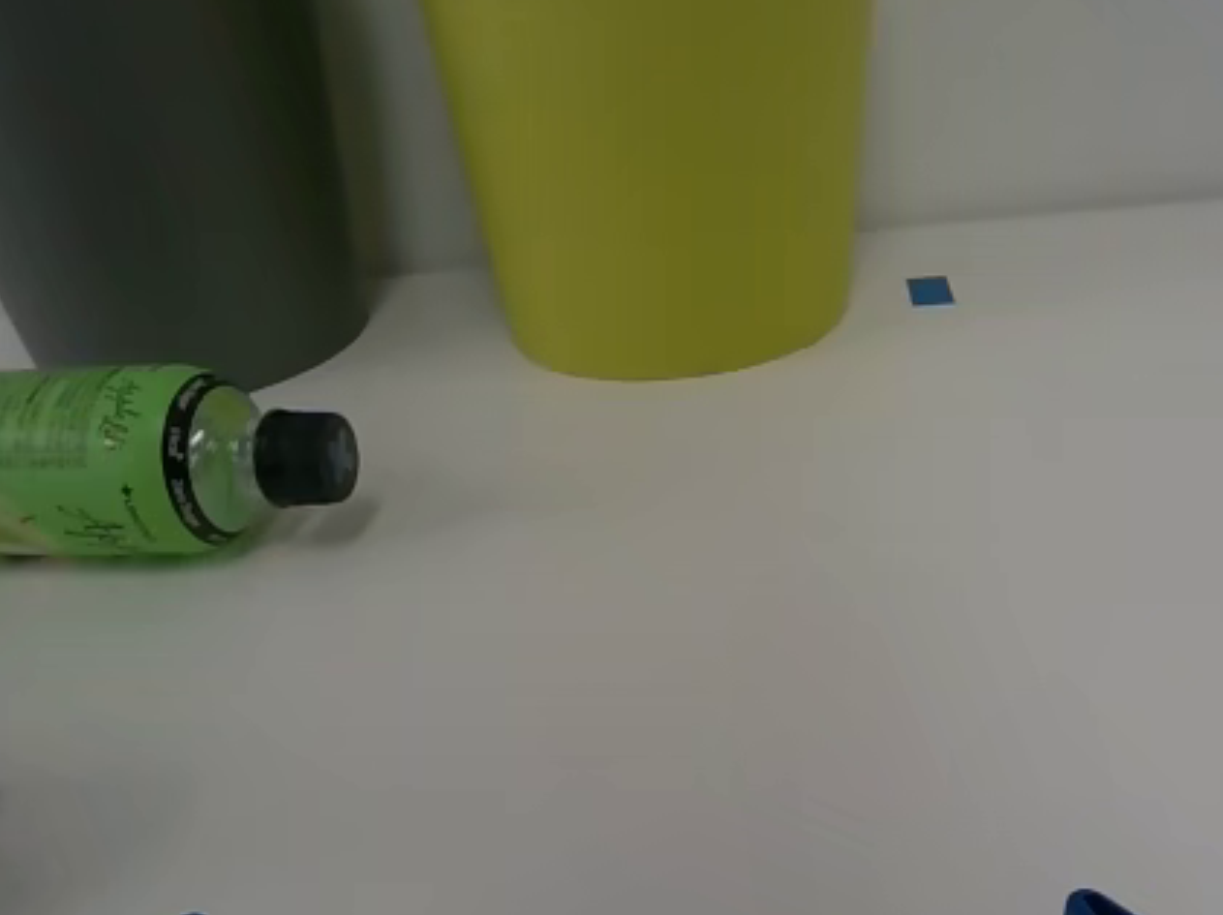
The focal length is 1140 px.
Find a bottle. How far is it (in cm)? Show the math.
Position in the image: (126, 460)
Opposite edges: (153, 364), (153, 559)
Apparent size = 559 - 364 = 195 px
Actual size ≈ 6.4 cm
Depth = focal length · actual size / apparent size = 1140 · 6.4 / 195 = 37.4 cm
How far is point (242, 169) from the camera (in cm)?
47.2
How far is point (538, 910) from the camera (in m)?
0.244
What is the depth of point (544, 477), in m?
0.413
